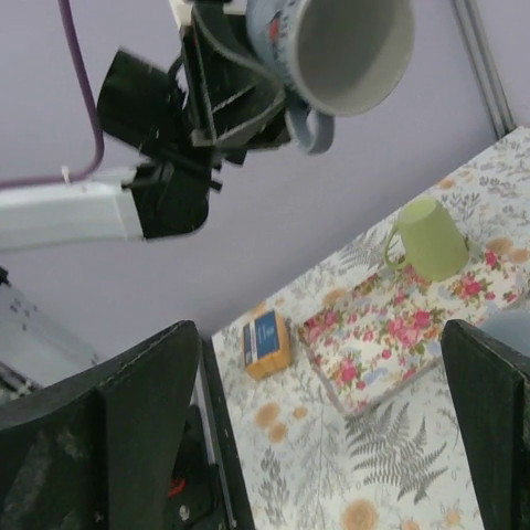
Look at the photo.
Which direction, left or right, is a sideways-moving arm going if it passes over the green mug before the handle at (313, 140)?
Left
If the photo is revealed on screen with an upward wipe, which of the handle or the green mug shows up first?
The green mug
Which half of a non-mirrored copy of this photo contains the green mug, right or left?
Right
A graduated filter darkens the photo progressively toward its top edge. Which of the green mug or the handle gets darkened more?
The handle
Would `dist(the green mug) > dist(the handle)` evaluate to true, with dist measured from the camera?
Yes
